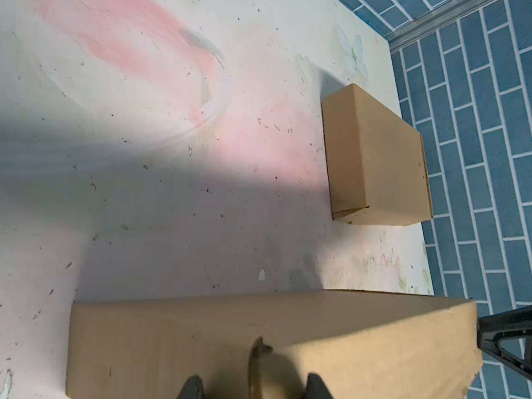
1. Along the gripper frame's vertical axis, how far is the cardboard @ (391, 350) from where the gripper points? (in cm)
down 2.9
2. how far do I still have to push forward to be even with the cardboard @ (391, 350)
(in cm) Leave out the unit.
3.8
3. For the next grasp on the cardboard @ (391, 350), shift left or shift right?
right
